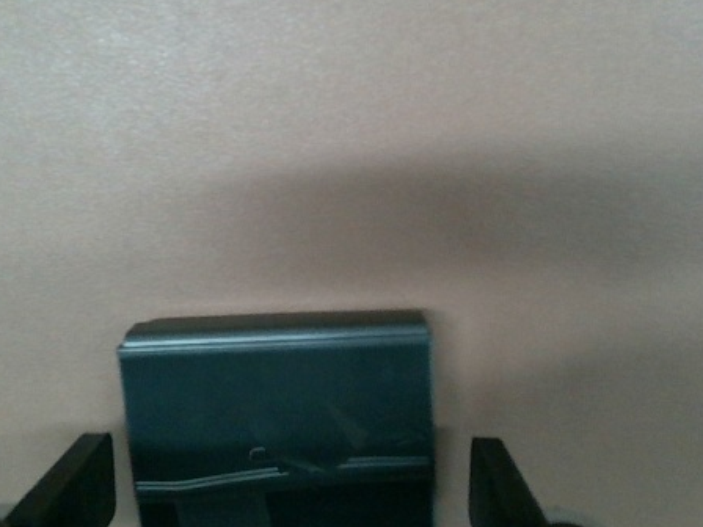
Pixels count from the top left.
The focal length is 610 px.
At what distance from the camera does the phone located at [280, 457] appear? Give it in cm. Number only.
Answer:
14
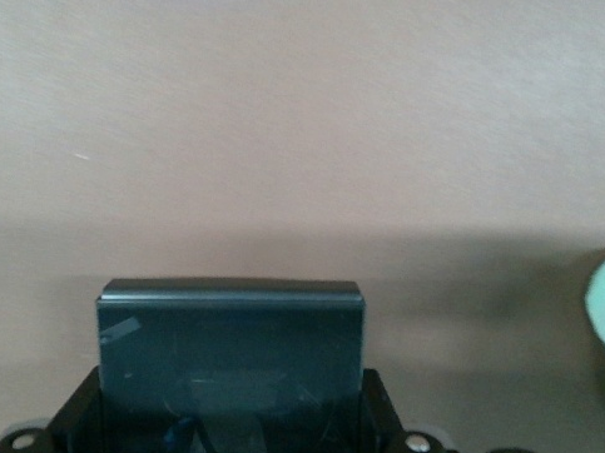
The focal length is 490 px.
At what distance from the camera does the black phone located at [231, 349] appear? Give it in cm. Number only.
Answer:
13
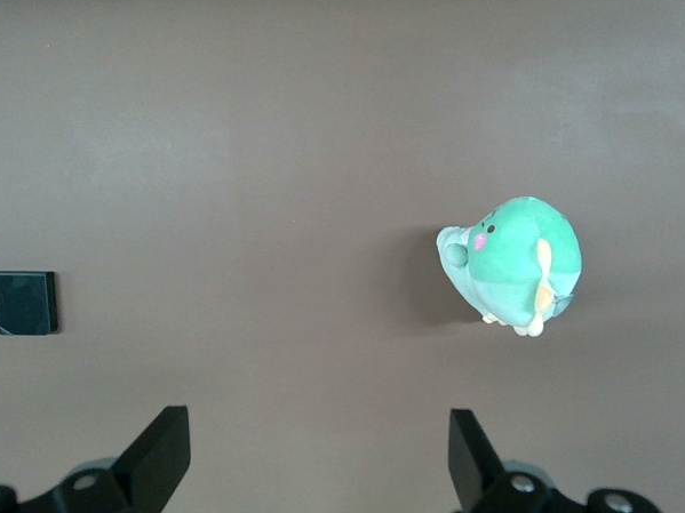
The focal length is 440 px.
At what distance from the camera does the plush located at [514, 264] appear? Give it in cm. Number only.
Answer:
40
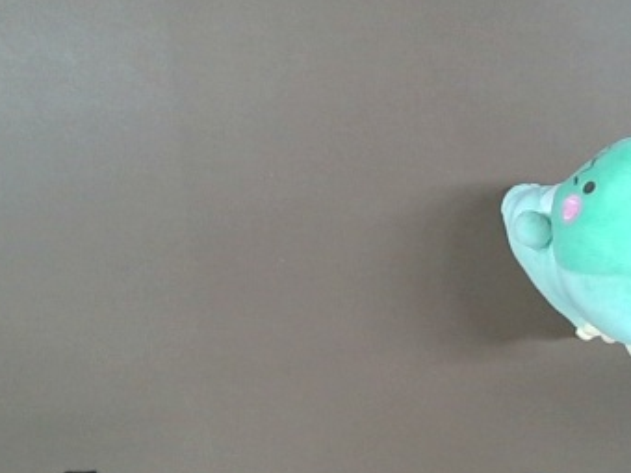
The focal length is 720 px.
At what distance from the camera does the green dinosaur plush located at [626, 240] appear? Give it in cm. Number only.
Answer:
39
